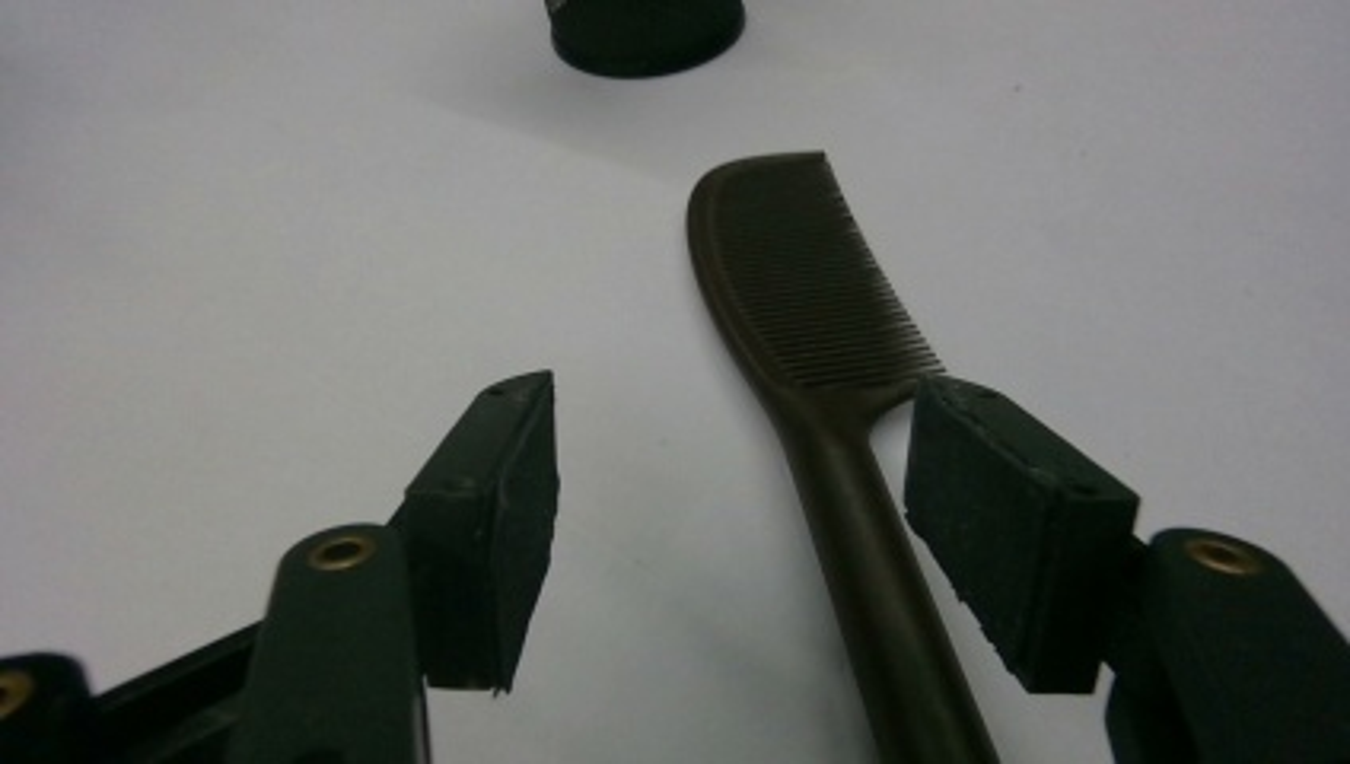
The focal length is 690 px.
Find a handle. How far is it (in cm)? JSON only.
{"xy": [924, 721], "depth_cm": 11.6}
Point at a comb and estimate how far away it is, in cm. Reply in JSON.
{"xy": [832, 354], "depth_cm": 17.3}
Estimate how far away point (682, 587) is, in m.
0.148
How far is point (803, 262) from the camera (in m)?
0.197
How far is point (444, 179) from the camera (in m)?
0.244
